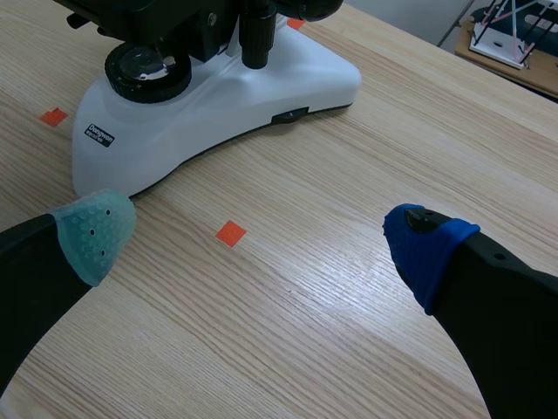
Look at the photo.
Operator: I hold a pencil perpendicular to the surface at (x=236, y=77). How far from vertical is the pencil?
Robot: 28°
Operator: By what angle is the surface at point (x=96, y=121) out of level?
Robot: 19°
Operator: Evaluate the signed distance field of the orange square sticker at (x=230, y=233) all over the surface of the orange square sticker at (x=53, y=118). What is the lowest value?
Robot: 19.5 centimeters
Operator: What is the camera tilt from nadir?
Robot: 29°
